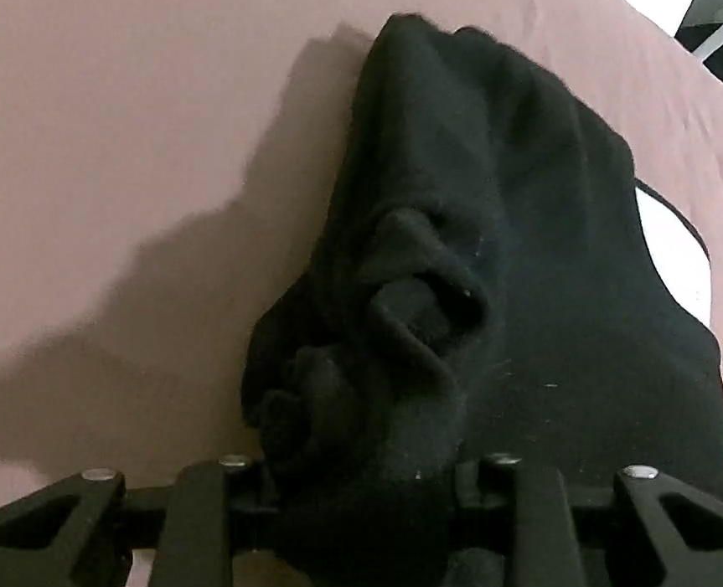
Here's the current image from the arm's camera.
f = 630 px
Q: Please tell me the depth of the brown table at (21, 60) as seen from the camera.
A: The brown table at (21, 60) sits about 7.5 in away.
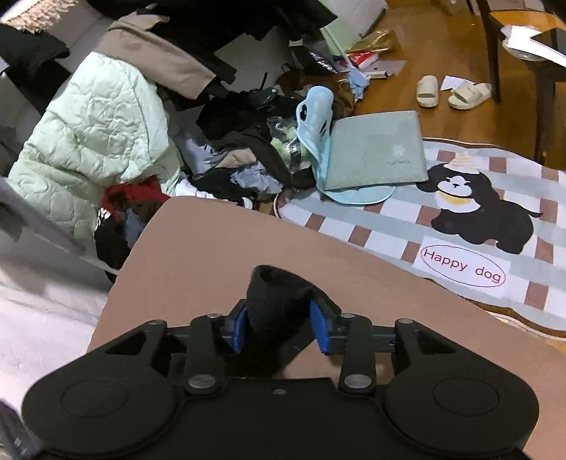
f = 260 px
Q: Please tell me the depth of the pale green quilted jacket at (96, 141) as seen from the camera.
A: The pale green quilted jacket at (96, 141) sits about 23.5 in away.
